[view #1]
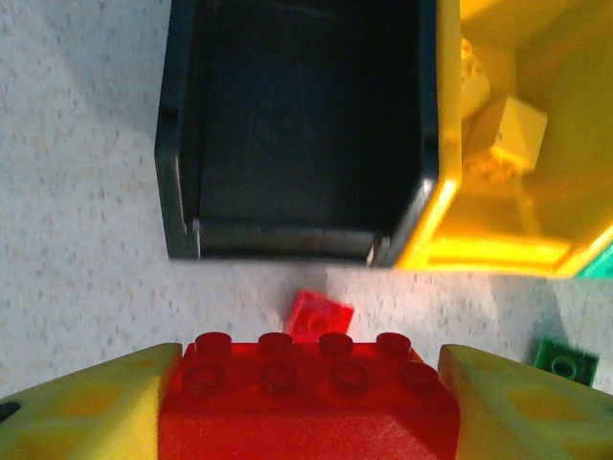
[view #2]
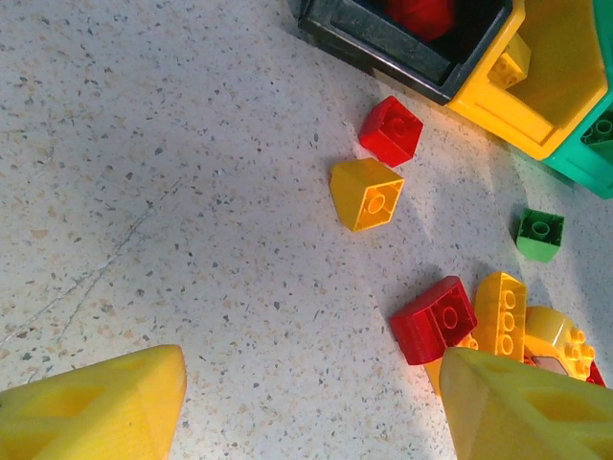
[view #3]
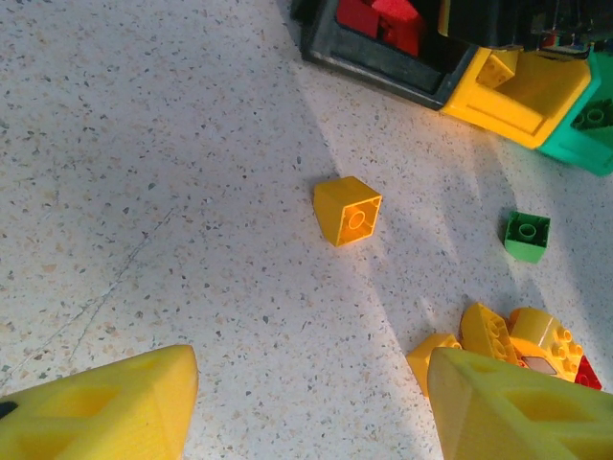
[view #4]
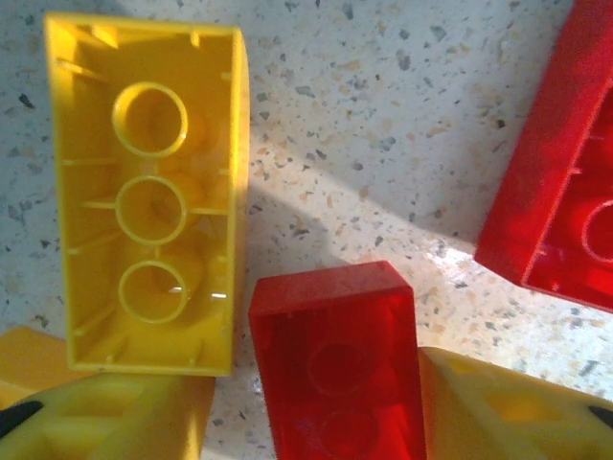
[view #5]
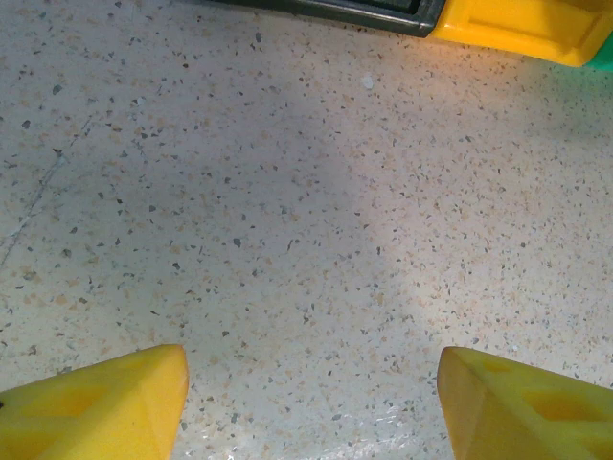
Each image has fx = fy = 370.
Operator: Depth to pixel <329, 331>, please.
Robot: 17.7 centimetres
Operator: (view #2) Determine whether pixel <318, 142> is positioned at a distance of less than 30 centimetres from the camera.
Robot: Yes
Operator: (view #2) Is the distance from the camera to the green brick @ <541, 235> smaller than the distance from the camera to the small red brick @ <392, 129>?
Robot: No
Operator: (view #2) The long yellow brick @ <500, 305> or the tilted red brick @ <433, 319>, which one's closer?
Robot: The tilted red brick
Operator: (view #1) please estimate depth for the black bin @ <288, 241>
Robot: 19.0 centimetres
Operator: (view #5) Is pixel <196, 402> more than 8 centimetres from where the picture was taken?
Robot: Yes
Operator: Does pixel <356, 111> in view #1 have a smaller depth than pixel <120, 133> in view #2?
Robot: No
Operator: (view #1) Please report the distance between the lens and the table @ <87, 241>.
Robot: 20.6 centimetres
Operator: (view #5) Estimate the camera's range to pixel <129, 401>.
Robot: 6.6 centimetres
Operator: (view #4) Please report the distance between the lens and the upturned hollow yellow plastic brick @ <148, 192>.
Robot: 7.5 centimetres
